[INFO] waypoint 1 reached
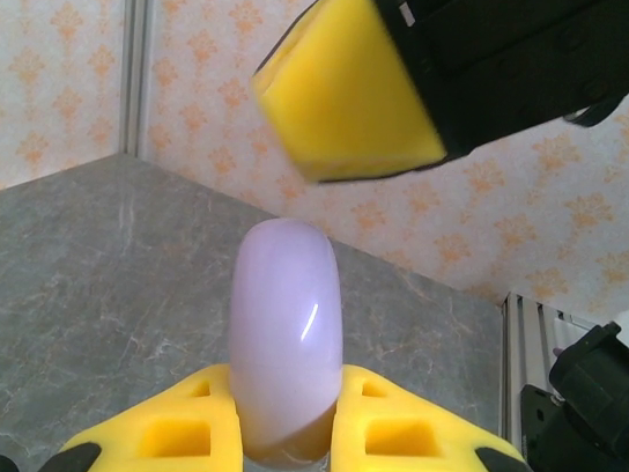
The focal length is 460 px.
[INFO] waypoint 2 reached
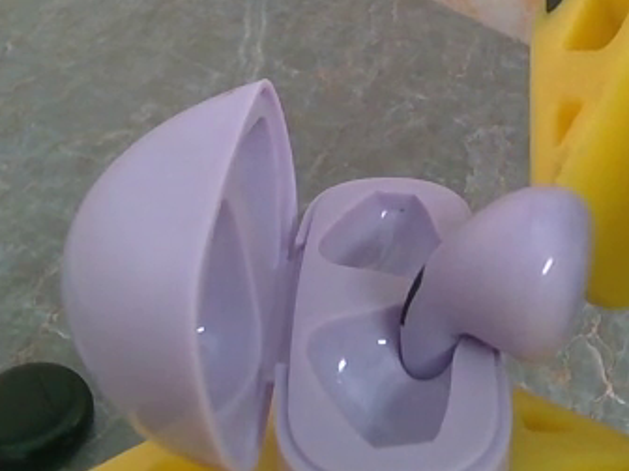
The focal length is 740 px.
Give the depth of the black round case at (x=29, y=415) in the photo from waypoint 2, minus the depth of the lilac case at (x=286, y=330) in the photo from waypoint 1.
227 mm.
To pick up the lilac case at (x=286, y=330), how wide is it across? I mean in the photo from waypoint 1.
Around 19 mm.
